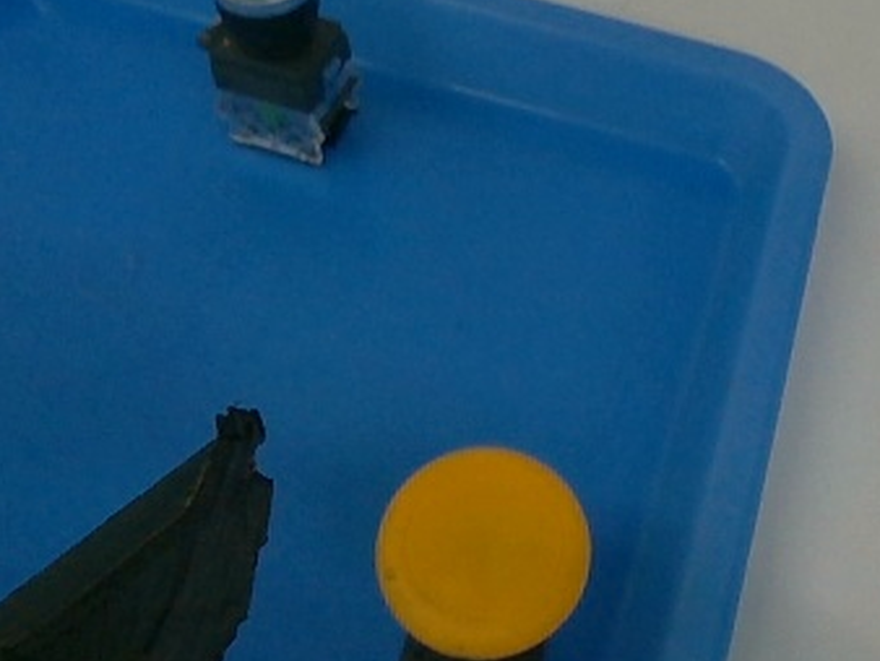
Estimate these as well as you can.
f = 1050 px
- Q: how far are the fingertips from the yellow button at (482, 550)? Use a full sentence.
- From the fingertips, the distance to the yellow button at (482, 550) comes to 9.3 centimeters.
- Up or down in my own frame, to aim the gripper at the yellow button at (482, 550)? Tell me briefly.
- Move the gripper down.
